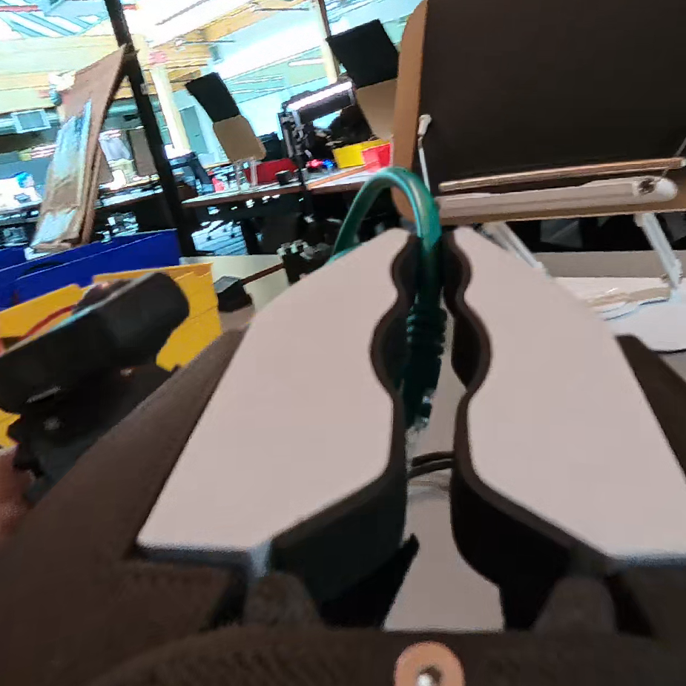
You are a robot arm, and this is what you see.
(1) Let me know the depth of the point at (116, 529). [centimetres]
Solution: 7.4 centimetres, roughly.
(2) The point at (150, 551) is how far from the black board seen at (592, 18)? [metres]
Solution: My estimate is 0.505 metres.
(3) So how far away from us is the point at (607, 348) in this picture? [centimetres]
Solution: The point at (607, 348) sits about 8.9 centimetres away.
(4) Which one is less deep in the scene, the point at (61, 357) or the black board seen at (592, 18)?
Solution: Going with the point at (61, 357).
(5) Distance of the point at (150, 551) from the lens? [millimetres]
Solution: About 71 millimetres.
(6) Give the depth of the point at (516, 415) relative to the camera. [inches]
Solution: Approximately 3.2 inches.
